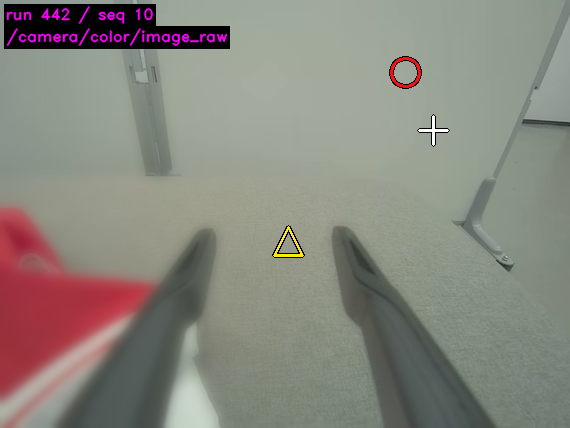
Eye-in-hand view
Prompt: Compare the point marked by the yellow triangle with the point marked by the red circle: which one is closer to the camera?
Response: the point marked by the yellow triangle

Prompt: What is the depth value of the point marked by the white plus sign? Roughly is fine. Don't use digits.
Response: eighty-three centimetres

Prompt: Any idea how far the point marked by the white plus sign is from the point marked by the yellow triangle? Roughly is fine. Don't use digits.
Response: sixty-nine centimetres

